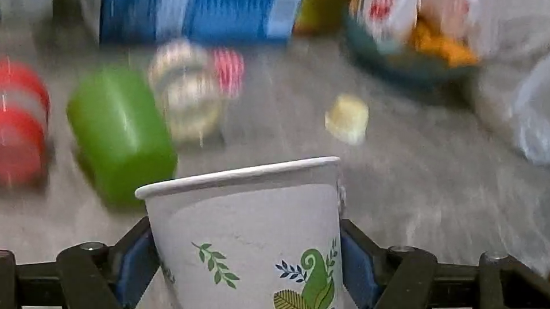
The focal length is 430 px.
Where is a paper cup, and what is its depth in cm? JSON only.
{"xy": [247, 242], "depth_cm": 10.9}
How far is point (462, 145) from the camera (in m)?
0.496
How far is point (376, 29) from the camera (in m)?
0.558
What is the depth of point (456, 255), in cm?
31.9
